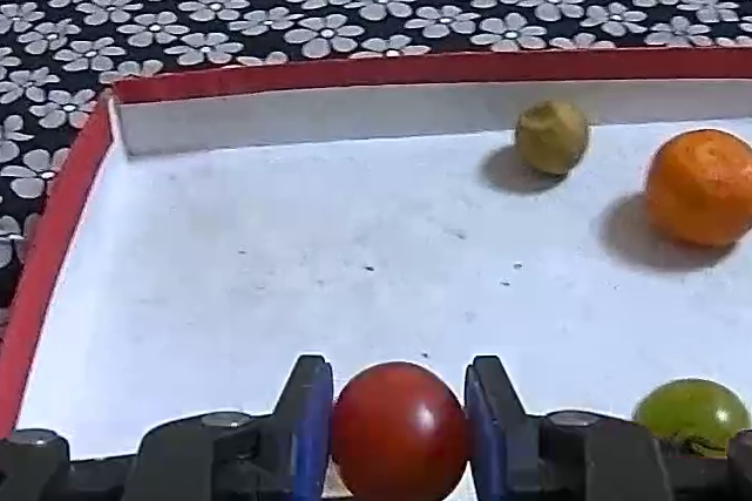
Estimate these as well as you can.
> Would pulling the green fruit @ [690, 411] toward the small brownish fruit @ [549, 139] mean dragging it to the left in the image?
yes
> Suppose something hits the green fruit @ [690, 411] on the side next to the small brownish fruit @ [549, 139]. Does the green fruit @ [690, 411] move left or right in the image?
right
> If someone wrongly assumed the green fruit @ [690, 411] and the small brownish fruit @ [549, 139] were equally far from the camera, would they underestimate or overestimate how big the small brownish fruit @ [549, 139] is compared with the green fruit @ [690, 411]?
underestimate
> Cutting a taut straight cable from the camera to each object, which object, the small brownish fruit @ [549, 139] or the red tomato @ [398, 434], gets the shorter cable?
the red tomato
